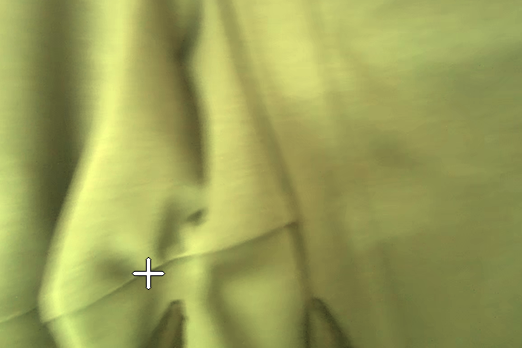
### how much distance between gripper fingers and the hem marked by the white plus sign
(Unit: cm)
It's 3.6 centimeters.

